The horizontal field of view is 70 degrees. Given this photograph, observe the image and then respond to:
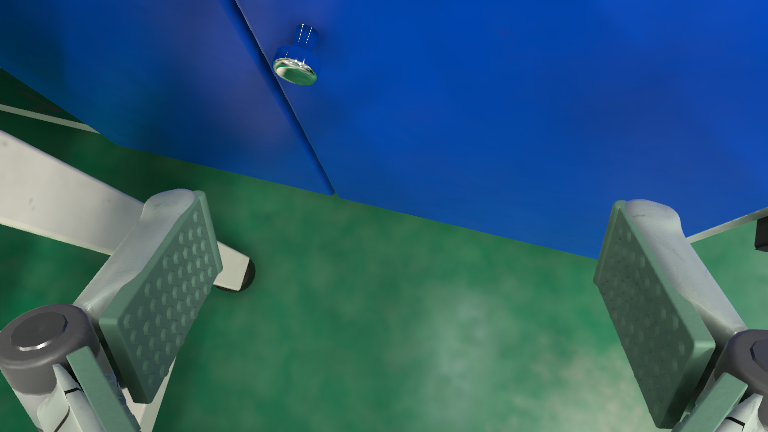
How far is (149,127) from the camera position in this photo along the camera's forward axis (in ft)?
1.948

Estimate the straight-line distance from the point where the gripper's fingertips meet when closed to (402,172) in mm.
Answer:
383

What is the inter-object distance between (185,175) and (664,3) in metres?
0.756

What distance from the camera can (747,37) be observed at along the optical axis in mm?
218

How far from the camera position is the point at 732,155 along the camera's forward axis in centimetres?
31.7

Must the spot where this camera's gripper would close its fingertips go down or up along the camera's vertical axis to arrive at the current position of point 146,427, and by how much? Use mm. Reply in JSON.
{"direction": "down", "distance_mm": 224}

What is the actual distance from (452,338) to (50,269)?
607mm

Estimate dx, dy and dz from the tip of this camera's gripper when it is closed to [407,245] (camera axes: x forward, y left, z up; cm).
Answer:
(66.4, -2.9, -3.9)

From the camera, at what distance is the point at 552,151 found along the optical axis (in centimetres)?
37.8

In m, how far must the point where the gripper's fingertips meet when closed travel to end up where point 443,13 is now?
0.156

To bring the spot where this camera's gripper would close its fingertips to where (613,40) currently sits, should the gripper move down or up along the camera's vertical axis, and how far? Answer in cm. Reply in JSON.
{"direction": "up", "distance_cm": 8.2}

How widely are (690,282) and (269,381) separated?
2.410ft

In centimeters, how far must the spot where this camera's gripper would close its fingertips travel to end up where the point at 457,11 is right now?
15.4

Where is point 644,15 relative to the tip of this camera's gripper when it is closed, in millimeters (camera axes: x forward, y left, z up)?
(85, -101, 86)

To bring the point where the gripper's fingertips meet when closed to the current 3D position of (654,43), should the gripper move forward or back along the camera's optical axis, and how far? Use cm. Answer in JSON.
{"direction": "forward", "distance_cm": 10.1}

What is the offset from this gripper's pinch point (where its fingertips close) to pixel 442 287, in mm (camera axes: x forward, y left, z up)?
(648, -79, -98)

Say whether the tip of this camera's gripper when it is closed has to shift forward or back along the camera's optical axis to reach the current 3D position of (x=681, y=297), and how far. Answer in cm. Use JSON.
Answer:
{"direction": "back", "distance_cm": 3.7}

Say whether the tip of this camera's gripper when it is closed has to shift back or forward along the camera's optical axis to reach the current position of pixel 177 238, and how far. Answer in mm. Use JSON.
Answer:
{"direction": "back", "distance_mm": 18}

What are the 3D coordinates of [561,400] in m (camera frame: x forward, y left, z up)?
(0.741, -0.241, -0.251)

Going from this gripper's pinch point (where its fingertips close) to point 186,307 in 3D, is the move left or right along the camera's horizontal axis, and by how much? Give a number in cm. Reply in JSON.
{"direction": "left", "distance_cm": 5.0}
